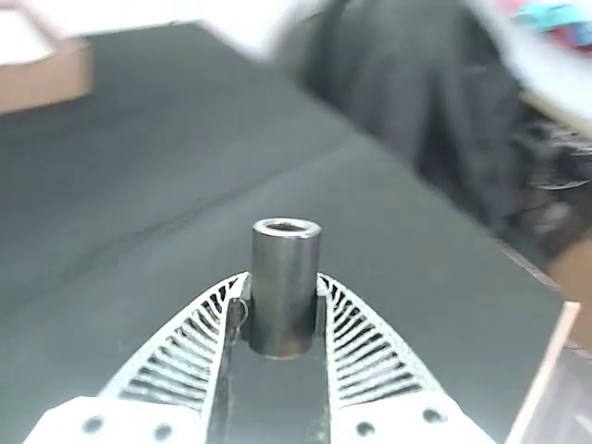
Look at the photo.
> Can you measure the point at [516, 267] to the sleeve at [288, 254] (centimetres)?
Looks like 42.1 cm.
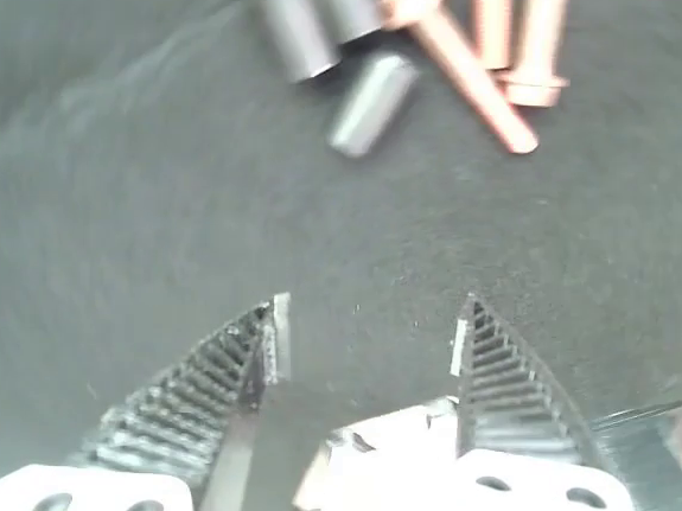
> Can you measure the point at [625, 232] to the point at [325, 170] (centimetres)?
Looks like 12.4 cm.
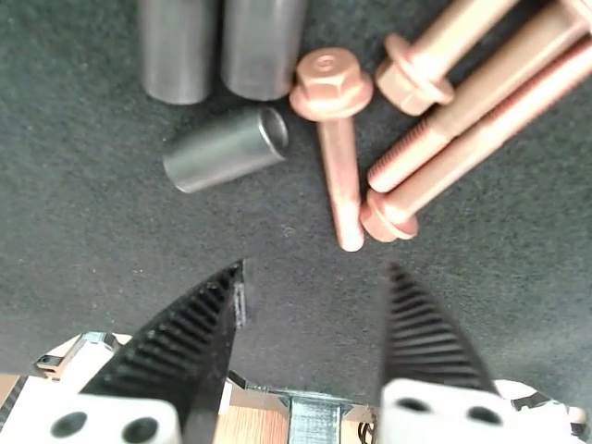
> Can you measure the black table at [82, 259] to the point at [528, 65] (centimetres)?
Looks like 19.4 cm.
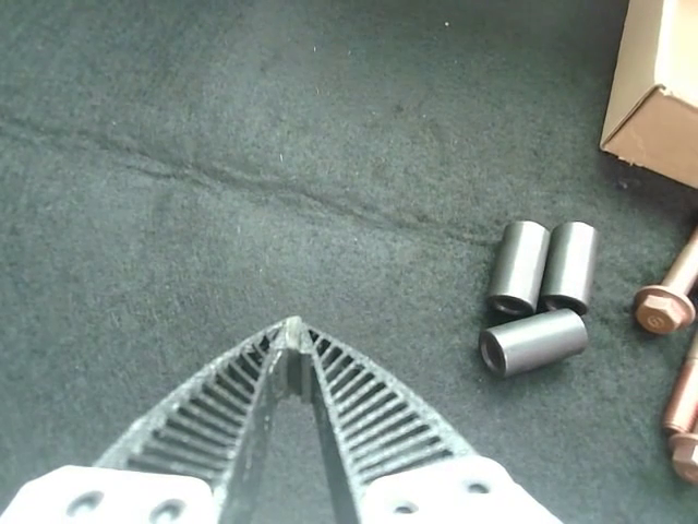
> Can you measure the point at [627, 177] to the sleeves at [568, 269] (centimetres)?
Looks like 7.5 cm.
